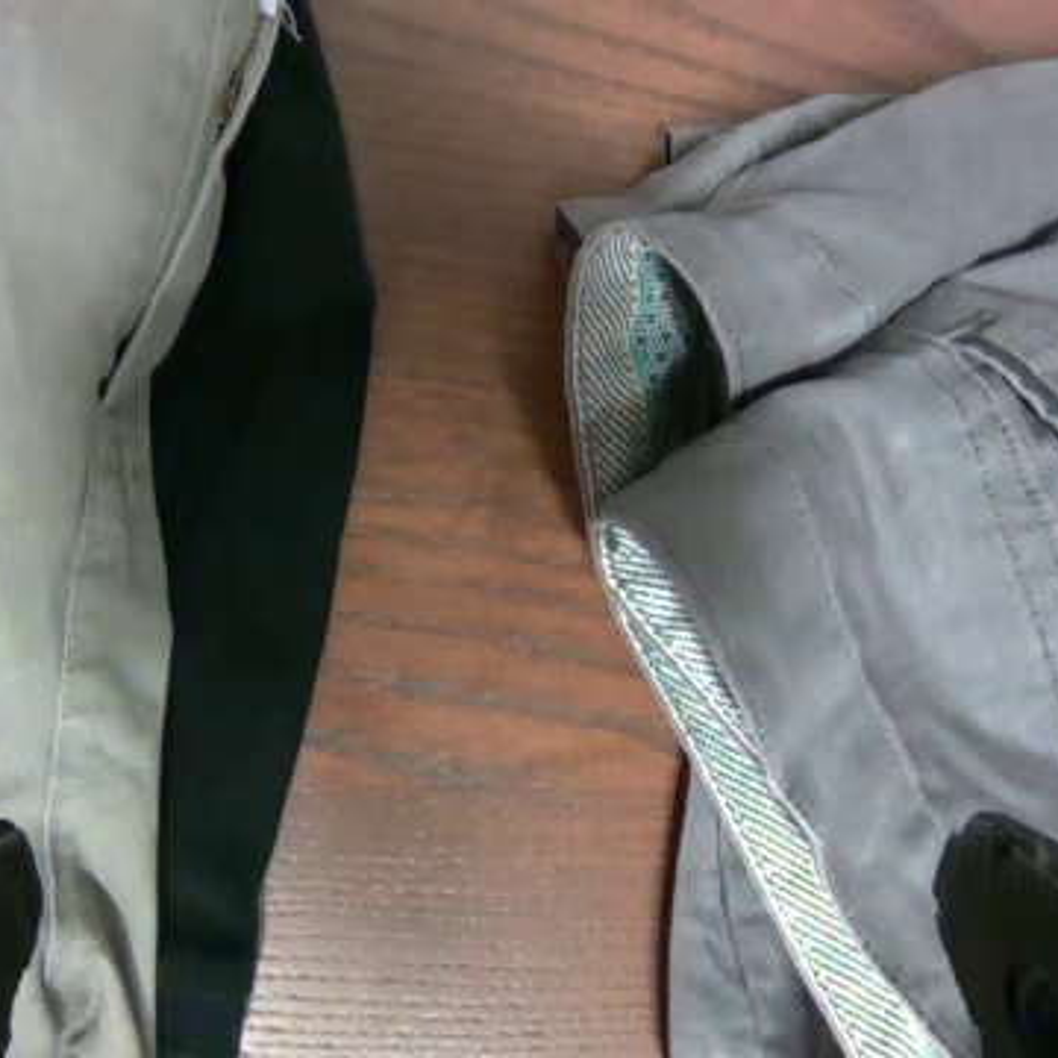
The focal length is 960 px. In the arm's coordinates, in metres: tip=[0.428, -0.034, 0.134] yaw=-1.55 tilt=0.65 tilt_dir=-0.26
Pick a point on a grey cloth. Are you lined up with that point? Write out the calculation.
Grey cloth: pixel (1018, 571)
Going straight down, the gripper lands at: (366, 761)
Error right in the image ≈ 0.139 m
Error up in the image ≈ 0.044 m
Image right, in the arm's axes = (cos(yaw), sin(yaw)) = (cos(-1.55), sin(-1.55)) = (0.021, -1.000)
Image up, in the arm's axes = (-sin(yaw), cos(yaw)) = (1.000, 0.021)
Move = error right × image right + error up × image up = 0.139 × (0.021, -1.000) + 0.044 × (1.000, 0.021) = (0.047, -0.138) m
New position = tip + move = (0.428, -0.034) + (0.047, -0.138) = (0.475, -0.172) m
Length of the move = √(0.047² + (-0.138)²) = 0.146 m
Lined up (within 0.02 m)? 0.146 ≥ 0.02, so no
